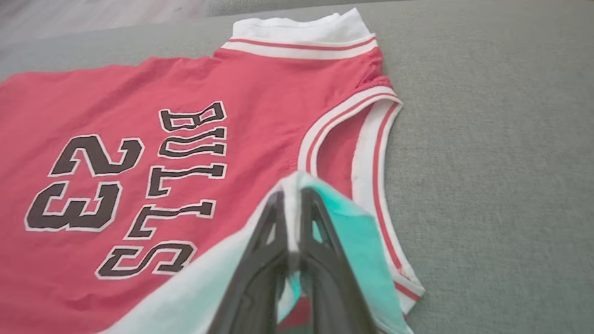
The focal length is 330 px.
pixel column 69, row 92 depth (from camera):
33.5 cm.
range pixel column 28, row 316 to pixel column 436, row 50:
38.0 cm.
Euclidean distance pixel column 240, row 283 to pixel column 504, row 3:
45.3 cm.
depth at pixel column 436, row 50:
31.5 cm.
camera range to pixel column 28, row 316:
19.7 cm.
